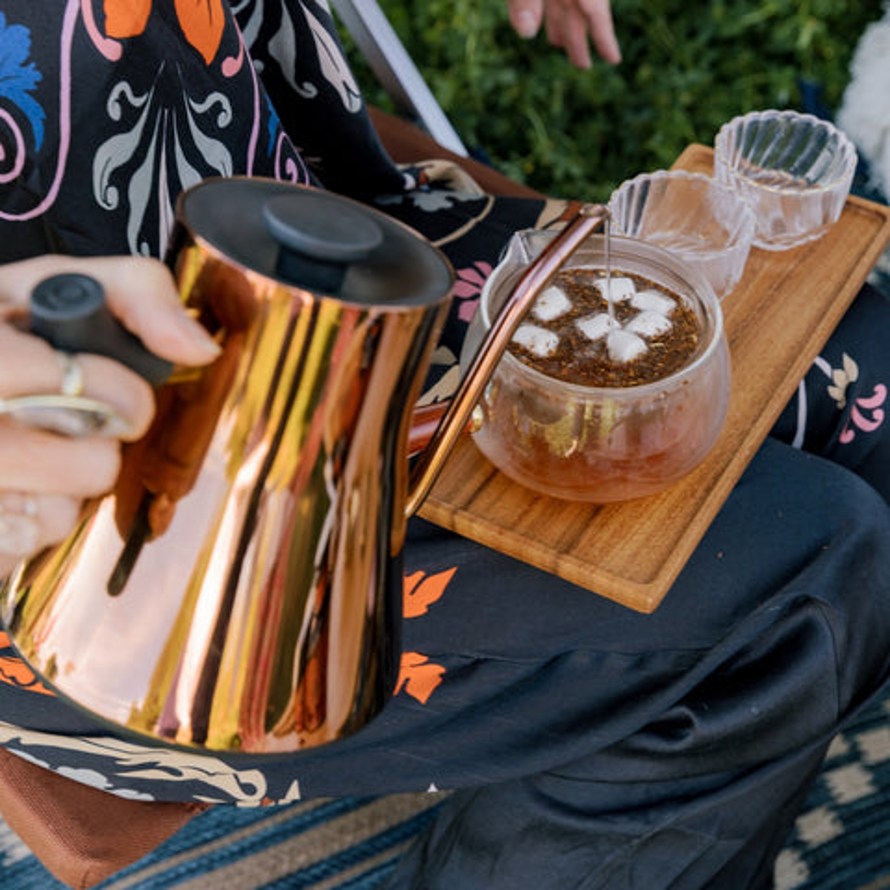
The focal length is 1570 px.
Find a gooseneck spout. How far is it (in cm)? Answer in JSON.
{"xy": [495, 349], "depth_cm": 62.2}
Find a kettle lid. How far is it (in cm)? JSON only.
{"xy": [316, 241], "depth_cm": 49.6}
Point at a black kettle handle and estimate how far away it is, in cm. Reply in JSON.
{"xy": [89, 325], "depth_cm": 50.0}
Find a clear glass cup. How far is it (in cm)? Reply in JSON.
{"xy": [603, 418], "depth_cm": 67.9}
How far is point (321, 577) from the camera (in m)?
0.562
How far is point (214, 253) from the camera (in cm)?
50.3
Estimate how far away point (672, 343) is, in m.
0.709
